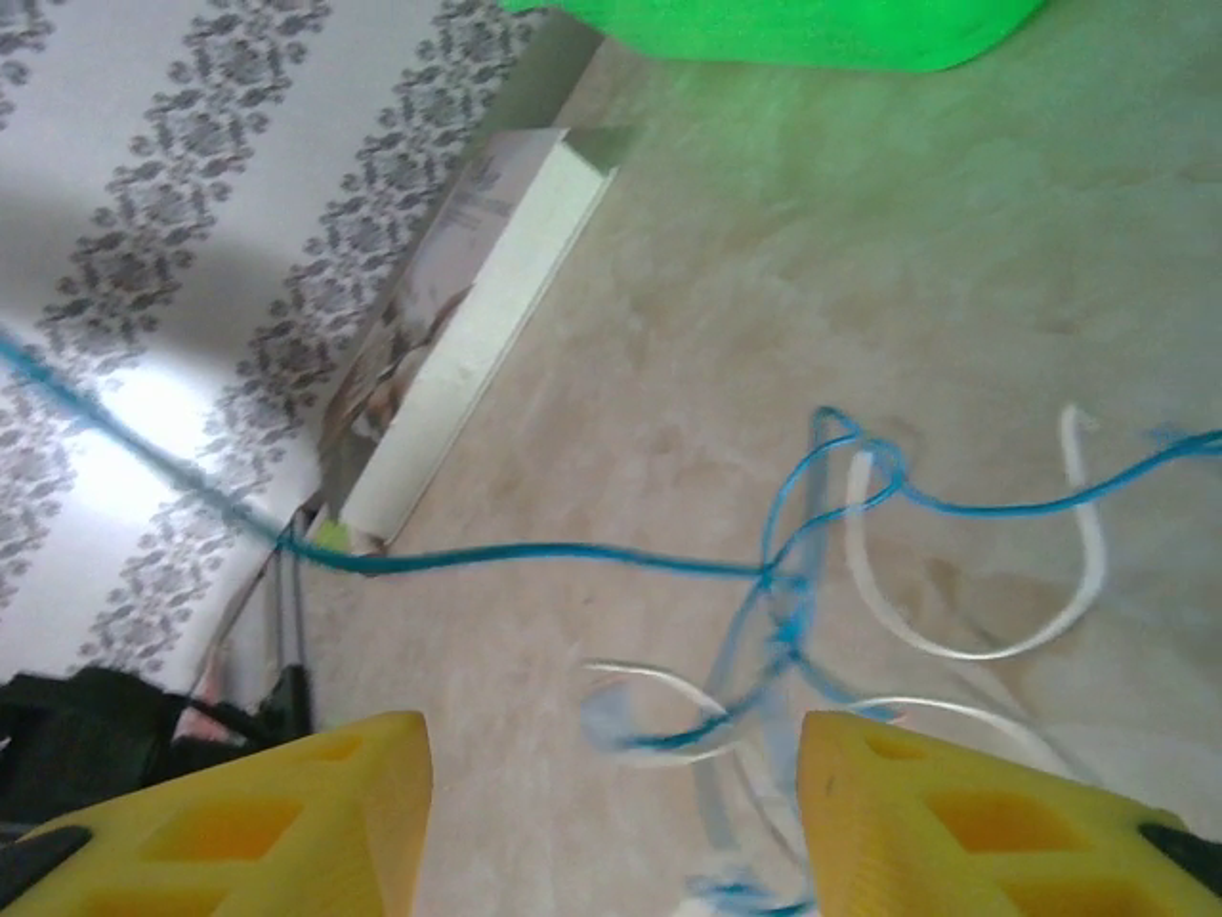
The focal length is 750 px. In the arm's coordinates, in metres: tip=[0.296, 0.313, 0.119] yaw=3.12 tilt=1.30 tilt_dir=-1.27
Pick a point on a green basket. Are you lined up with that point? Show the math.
Green basket: at (821, 33)
Going straight down, the gripper lands at: (1014, 874)
Gap right in the image ≈ 0.044 m (measured in the arm's xy plane; from this camera angle, the point appears left of the landing spot)
Gap up in the image ≈ 0.246 m
Image right, in the arm's axes = (cos(yaw), sin(yaw)) = (cos(3.12), sin(3.12)) = (-1.000, 0.022)
Image up, in the arm's axes = (-sin(yaw), cos(yaw)) = (-0.022, -1.000)
Move = gap right × image right + gap up × image up = 0.044 × (-1.000, 0.022) + 0.246 × (-0.022, -1.000) = (-0.049, -0.245) m
Goal = tip + move = (0.296, 0.313) + (-0.049, -0.245) = (0.247, 0.068) m
Distance to move = √((-0.049)² + (-0.245)²) = 0.250 m
Lined up (within 0.02 m)? 0.250 ≥ 0.02, so no
